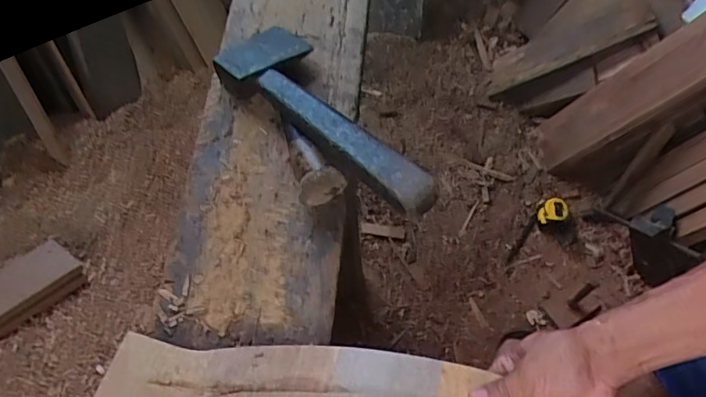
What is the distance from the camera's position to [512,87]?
1.238 meters

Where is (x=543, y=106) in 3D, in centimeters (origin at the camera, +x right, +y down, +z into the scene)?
(42.3, -20.4, 122.6)

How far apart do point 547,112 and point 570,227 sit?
0.259 meters

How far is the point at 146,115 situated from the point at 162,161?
0.316 feet

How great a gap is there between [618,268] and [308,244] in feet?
2.823

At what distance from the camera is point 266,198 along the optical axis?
0.614 meters

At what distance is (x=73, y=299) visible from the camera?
0.744 metres

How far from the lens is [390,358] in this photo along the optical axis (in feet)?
1.699

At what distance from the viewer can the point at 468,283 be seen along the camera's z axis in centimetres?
117.8

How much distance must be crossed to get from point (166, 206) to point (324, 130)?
43.8 cm

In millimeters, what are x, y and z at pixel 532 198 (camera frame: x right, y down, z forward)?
(393, 1, 1210)

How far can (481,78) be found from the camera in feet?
4.148

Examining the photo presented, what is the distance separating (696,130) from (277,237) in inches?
33.96

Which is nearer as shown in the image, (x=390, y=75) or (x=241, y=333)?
(x=241, y=333)

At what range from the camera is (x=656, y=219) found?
1.094 meters

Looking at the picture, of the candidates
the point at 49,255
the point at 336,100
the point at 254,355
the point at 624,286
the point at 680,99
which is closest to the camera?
the point at 254,355

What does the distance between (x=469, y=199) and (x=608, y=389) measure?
761 millimetres

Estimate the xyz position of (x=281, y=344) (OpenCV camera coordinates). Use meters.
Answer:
(-0.070, 0.142, 0.539)

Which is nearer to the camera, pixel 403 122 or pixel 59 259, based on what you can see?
pixel 59 259

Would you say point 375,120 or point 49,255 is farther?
point 375,120

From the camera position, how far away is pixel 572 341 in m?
0.470

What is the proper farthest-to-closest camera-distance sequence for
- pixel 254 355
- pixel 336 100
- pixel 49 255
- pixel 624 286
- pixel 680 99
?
1. pixel 624 286
2. pixel 680 99
3. pixel 49 255
4. pixel 336 100
5. pixel 254 355

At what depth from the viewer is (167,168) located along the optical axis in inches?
38.87
